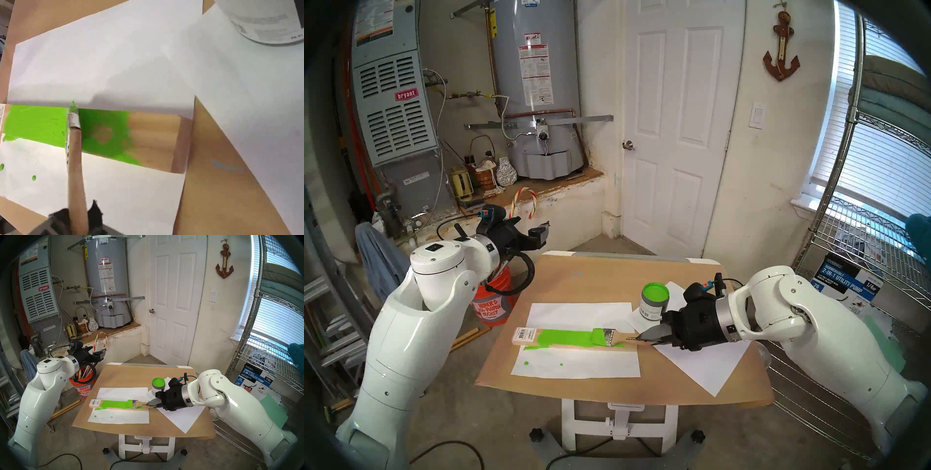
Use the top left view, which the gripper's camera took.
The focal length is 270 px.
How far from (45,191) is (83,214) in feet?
0.564

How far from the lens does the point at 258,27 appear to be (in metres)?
0.158

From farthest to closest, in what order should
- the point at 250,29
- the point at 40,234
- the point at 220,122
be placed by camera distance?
the point at 220,122 > the point at 250,29 > the point at 40,234

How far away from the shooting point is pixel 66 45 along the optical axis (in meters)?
0.298

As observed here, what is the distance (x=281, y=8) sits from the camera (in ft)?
0.441

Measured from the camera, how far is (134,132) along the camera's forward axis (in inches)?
7.80

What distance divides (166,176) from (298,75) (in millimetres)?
103

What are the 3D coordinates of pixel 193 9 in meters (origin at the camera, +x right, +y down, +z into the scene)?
(0.032, -0.081, 0.216)

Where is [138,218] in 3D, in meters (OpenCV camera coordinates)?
(-0.008, 0.075, 0.200)

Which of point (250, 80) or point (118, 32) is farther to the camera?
point (118, 32)

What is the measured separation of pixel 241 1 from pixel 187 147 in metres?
0.095

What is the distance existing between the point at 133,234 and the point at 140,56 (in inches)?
5.70

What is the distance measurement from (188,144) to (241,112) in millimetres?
38

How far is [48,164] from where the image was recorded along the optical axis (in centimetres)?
27.1

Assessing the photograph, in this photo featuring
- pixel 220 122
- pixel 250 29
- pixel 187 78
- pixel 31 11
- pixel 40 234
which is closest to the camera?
pixel 40 234

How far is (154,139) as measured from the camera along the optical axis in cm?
18.8

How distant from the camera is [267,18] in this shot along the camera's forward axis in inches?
5.70

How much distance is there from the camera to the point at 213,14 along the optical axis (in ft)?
0.677

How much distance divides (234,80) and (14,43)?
326 millimetres

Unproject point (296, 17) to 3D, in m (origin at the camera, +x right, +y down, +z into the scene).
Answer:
(0.073, -0.050, 0.143)

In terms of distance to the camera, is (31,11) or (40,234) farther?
(31,11)

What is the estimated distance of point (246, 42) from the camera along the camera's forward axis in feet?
0.622
